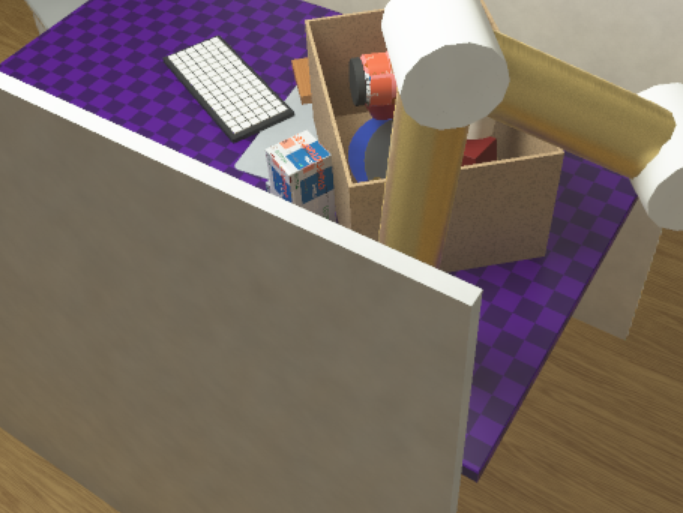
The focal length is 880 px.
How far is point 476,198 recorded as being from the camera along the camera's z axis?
1247 millimetres

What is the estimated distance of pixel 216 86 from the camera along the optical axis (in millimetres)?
1660

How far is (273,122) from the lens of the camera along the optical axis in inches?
62.69

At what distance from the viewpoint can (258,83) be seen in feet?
5.432

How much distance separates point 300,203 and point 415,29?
1.678ft

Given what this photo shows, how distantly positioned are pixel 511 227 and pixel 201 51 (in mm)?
769

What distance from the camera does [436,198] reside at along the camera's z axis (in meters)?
0.980

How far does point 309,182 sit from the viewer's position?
1286mm

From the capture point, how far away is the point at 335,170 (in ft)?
4.390

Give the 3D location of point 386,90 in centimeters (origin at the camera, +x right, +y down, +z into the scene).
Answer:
(6.9, -25.4, 133.0)

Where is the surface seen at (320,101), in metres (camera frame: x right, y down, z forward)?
(-0.034, -0.250, 1.398)

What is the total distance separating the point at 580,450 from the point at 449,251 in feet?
3.232

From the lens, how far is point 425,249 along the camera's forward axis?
1.045 metres

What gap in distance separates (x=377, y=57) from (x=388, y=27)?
0.457m

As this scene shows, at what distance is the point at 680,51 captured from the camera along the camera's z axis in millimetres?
1638

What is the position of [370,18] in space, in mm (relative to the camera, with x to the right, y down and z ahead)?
(48, -400, 1453)

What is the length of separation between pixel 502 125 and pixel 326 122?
30.7 cm
